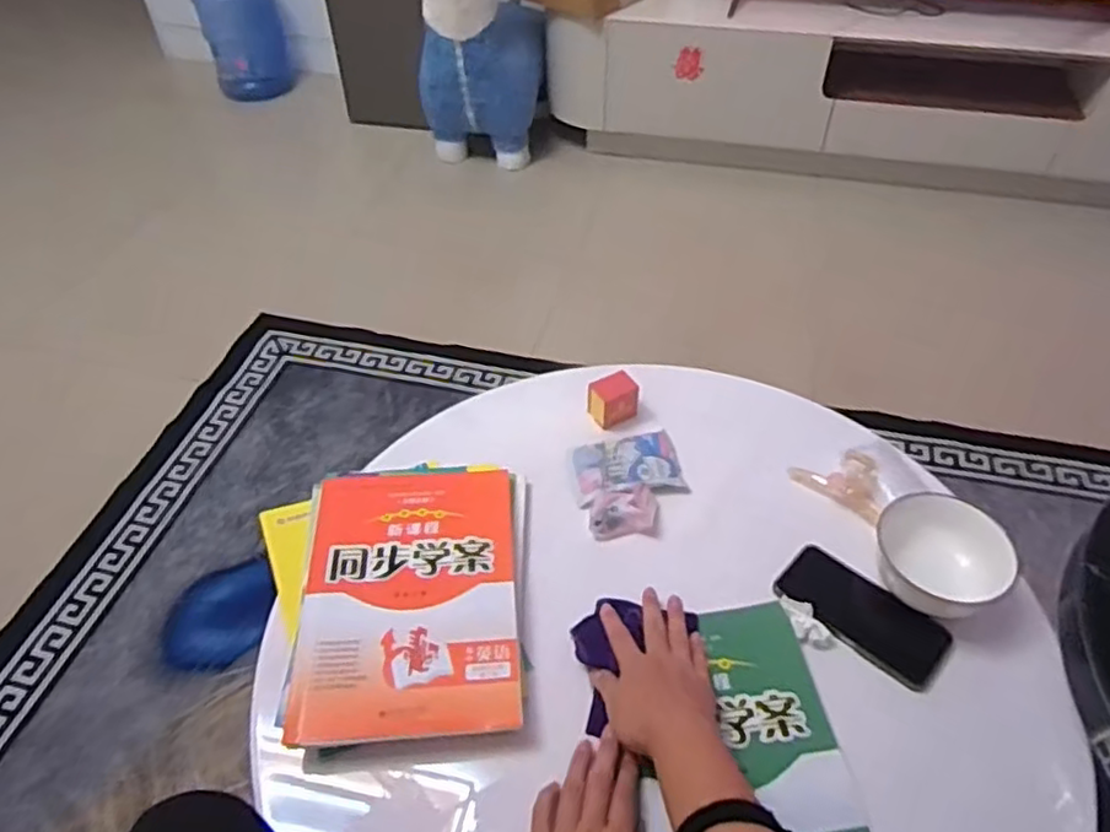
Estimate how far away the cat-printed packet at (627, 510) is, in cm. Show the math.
Edge pixels: (588, 513), (658, 513)
Physical span ≈ 7.8 cm
Span in pixels = 658 − 588 = 70 px
Focal length ≈ 770 px
Depth = focal length × physical span / span in pixels = 770 × 7.8 / 70 = 85.8 cm
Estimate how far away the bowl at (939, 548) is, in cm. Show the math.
Edge pixels: (878, 558), (1018, 558)
Physical span ≈ 14.5 cm
Span in pixels = 1018 − 878 = 140 px
Depth = focal length × physical span / span in pixels = 770 × 14.5 / 140 = 79.8 cm
